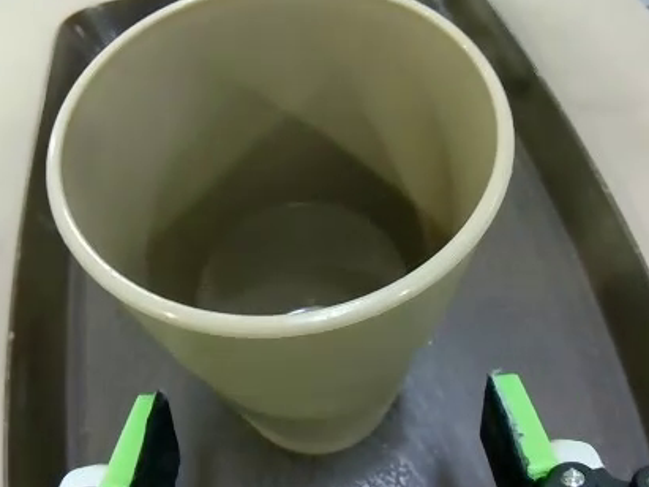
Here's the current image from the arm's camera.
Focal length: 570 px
What's the depth to the spot at pixel (x=550, y=465)? Answer in a sentence.
The spot at pixel (x=550, y=465) has a depth from the camera of 9.8 cm.

Find the distance between the spot at pixel (x=498, y=413) and the camera. Answer in a sentence.
The distance from the camera to the spot at pixel (x=498, y=413) is 12.0 cm.

Work out how far the spot at pixel (x=165, y=471) is from the camera's viewpoint. Answer in a sentence.
The scene depth at the spot at pixel (x=165, y=471) is 11.7 cm.

How far does the spot at pixel (x=550, y=465) sit from the spot at pixel (x=165, y=471)? Answer in a sentence.
The real-world distance between the spot at pixel (x=165, y=471) and the spot at pixel (x=550, y=465) is approximately 8.0 cm.

Tell me the distance from the camera to the spot at pixel (x=615, y=68). Answer in a sentence.
The spot at pixel (x=615, y=68) sits 34.6 cm from the camera.

Which is at a greater distance from the camera, the spot at pixel (x=7, y=67) or the spot at pixel (x=479, y=268)? Answer in a sentence.
Between the spot at pixel (x=7, y=67) and the spot at pixel (x=479, y=268), the more distant from the lens is the spot at pixel (x=7, y=67).

What depth does the camera see the spot at pixel (x=599, y=378) at? Answer in a sentence.
The spot at pixel (x=599, y=378) lies at roughly 23.5 cm from the camera.

how far the spot at pixel (x=615, y=68) from the spot at pixel (x=479, y=268)
Answer in a sentence.
A straight line from the spot at pixel (x=615, y=68) to the spot at pixel (x=479, y=268) would be 19.7 cm long.

